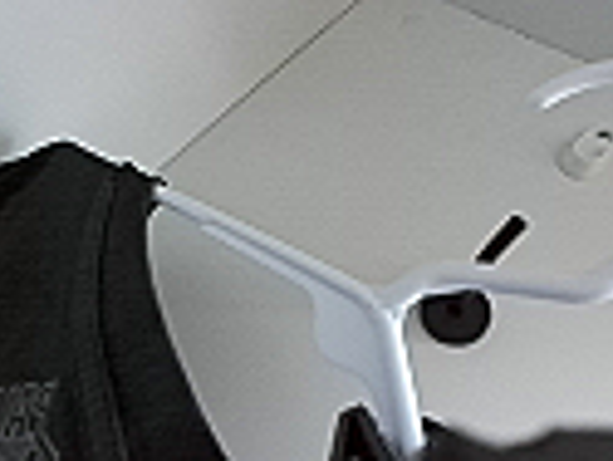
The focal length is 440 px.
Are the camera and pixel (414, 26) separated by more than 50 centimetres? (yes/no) No.
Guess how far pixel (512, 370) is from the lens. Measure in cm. 25 centimetres.
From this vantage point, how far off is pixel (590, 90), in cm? 33 centimetres.
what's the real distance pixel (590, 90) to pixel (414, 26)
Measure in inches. 6 inches.
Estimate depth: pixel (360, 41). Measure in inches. 15 inches.
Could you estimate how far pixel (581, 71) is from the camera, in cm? 33 centimetres.
